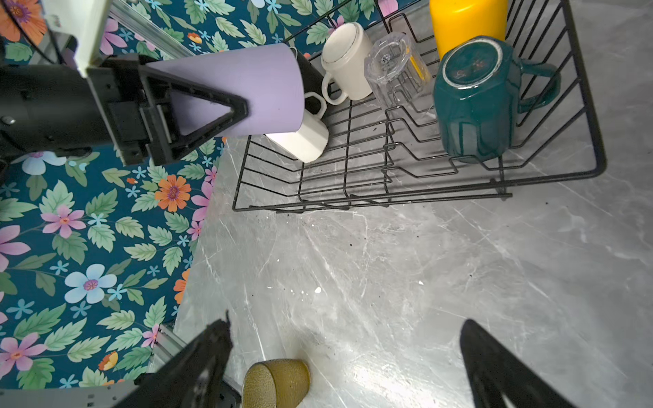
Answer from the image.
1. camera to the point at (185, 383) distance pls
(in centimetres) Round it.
The depth is 7 centimetres.
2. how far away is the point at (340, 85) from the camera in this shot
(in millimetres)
Around 398 millimetres.
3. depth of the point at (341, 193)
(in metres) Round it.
0.43 metres, roughly.
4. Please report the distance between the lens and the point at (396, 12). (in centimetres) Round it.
Maybe 47 centimetres.
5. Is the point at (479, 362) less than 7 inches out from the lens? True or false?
true
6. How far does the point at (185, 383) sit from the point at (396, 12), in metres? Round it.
Around 0.61 metres.
